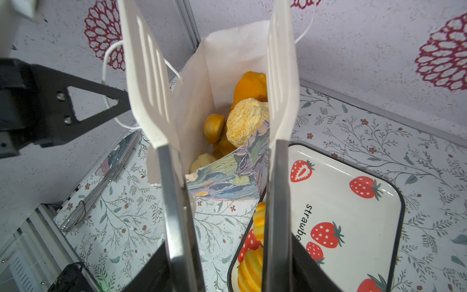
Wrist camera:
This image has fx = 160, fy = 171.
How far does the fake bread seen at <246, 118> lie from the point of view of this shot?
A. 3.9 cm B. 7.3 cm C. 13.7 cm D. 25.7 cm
D
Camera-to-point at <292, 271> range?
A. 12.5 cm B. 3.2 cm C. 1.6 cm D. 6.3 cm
D
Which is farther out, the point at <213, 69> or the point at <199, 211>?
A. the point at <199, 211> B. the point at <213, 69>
A
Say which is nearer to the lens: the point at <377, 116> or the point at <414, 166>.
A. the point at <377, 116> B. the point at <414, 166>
B
